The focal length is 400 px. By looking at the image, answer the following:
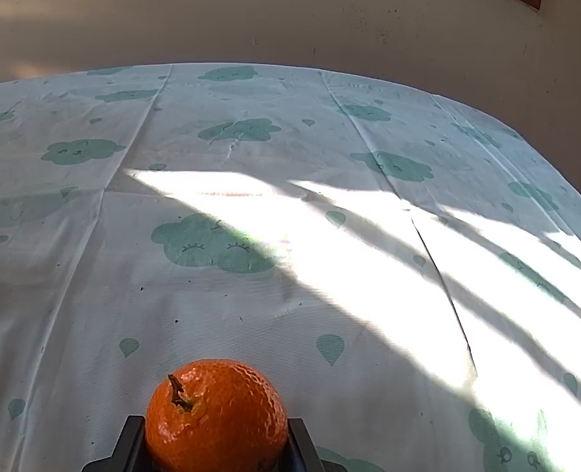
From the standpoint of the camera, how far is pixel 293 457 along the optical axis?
92 millimetres

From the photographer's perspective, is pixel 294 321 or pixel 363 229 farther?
pixel 363 229

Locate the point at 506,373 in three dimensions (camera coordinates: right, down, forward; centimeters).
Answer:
(10.2, 5.5, 15.7)

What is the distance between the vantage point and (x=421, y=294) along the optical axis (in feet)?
0.613

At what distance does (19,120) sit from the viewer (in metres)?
0.316

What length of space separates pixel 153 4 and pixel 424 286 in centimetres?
63.8

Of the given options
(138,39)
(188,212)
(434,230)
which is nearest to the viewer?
(188,212)

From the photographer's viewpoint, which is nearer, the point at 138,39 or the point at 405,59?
the point at 138,39

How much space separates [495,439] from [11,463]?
18.0 cm

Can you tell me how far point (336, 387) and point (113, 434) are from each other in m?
0.081

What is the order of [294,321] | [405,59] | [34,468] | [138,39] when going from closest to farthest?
[34,468], [294,321], [138,39], [405,59]

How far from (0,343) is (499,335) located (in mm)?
228

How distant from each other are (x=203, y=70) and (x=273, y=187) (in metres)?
0.291

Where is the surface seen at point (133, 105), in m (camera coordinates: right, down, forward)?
(-0.139, -0.128, 0.341)

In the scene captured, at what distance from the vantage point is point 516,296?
20.1 cm

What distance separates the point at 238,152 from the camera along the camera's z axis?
0.903 feet

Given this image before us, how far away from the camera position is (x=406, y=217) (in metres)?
0.240

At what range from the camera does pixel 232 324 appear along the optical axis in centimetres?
15.4

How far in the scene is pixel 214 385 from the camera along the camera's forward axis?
3.71 inches

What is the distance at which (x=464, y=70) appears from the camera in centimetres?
66.5

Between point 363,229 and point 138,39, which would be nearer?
point 363,229

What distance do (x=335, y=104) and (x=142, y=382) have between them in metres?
0.345

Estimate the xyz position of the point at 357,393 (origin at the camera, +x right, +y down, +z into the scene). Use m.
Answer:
(0.026, 0.056, 0.137)
